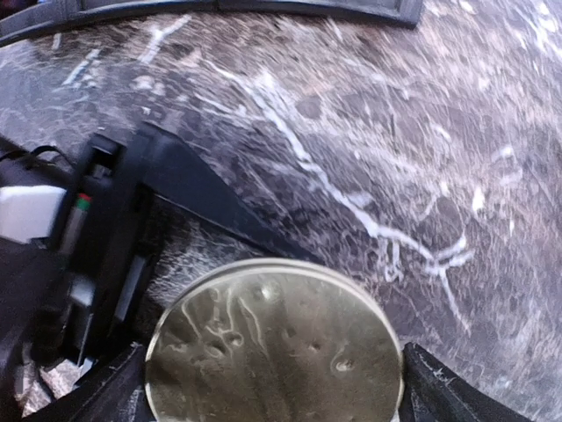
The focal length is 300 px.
Operator: Horizontal and vertical move so the jaws point at the gold-rimmed round lid?
Robot: 0.001 meters to the left, 0.020 meters up
